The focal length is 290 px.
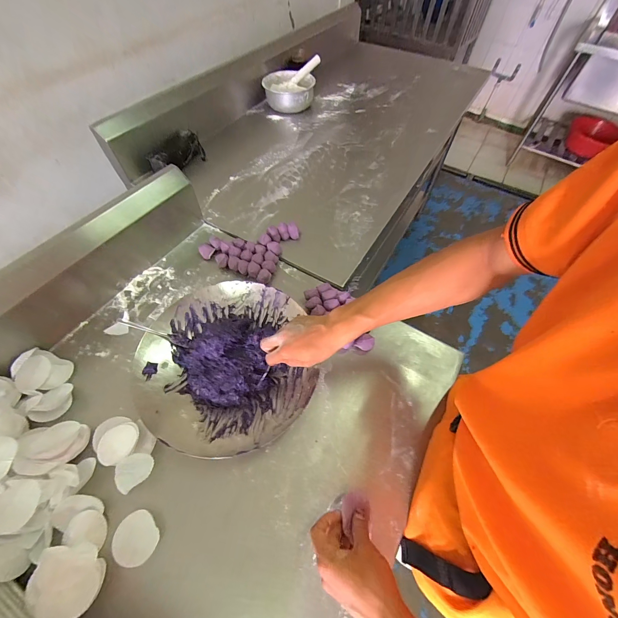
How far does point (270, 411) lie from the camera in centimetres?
47.9

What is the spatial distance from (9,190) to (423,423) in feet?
4.190

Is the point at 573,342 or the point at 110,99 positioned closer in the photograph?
the point at 573,342

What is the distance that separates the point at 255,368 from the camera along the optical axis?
51.2 cm

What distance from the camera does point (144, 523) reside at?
41.5 centimetres

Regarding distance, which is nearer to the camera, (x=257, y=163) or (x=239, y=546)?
(x=239, y=546)

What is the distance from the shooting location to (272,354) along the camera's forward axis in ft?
1.445

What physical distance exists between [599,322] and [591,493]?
0.111 m

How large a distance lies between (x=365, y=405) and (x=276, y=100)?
3.763ft

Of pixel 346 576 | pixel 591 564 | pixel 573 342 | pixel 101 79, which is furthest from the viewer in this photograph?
pixel 101 79

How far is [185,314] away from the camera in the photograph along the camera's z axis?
1.842 ft

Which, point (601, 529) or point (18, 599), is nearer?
point (601, 529)

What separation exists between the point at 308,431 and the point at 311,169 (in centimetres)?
75.9

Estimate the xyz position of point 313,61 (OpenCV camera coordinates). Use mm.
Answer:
(18, -967, 1123)

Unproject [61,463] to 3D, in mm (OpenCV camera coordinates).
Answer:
(-376, 234, 435)

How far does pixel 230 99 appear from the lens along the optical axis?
42.63 inches

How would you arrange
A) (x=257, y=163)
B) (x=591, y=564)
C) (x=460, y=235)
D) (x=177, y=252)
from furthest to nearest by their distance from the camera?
(x=460, y=235) > (x=257, y=163) > (x=177, y=252) > (x=591, y=564)

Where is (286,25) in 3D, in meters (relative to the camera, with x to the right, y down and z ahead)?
(-0.118, -1.512, 1.531)

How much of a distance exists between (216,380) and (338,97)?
4.236 feet

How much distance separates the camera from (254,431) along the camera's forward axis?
454mm

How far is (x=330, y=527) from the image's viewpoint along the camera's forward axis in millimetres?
385

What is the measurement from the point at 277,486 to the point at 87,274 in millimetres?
591

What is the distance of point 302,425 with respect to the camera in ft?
1.652
